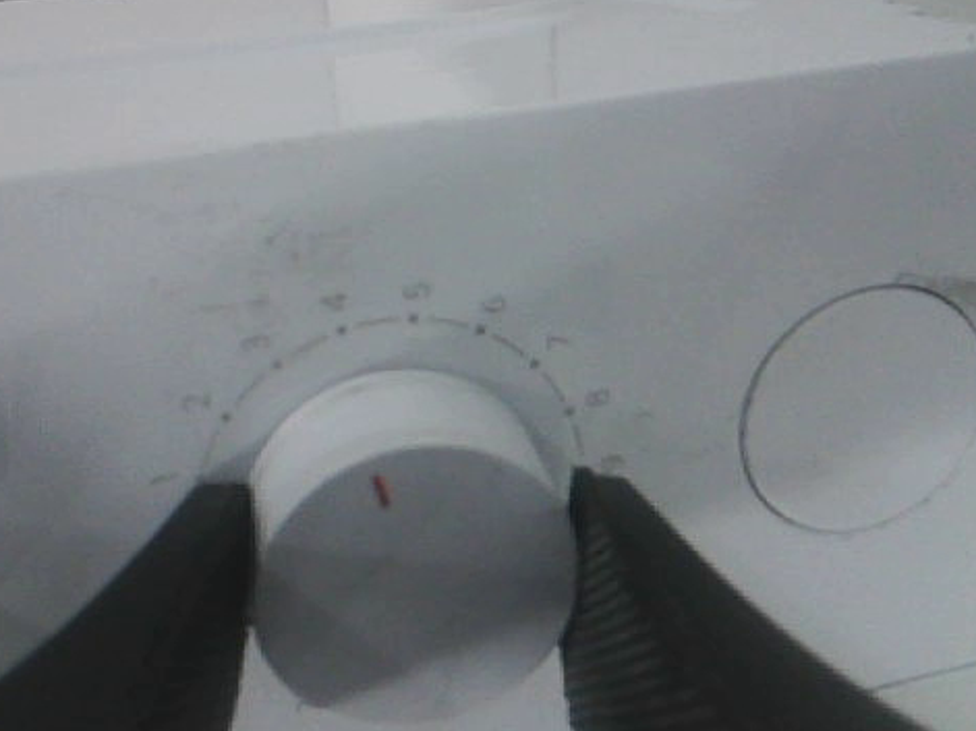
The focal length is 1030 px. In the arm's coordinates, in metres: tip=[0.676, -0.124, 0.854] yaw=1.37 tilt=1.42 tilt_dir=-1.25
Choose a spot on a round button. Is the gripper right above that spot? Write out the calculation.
Round button: at (869, 398)
Where the gripper would land: (404, 564)
Error right in the image ≈ -0.011 m (measured in the arm's xy plane; from this camera angle, the point appears right of the landing spot)
Error up in the image ≈ 0.001 m
Image right, in the arm's axes = (cos(yaw), sin(yaw)) = (cos(1.37), sin(1.37)) = (0.199, 0.980)
Image up, in the arm's axes = (-sin(yaw), cos(yaw)) = (-0.980, 0.199)
Move = error right · image right + error up · image up = -0.011 · (0.199, 0.980) + 0.001 · (-0.980, 0.199) = (-0.003, -0.011) m
New position = tip + move = (0.676, -0.124) + (-0.003, -0.011) = (0.673, -0.135) m
Distance to move = √((-0.003)² + (-0.011)²) = 0.011 m
Lined up (within 0.02 m)? 0.011 < 0.02, so yes
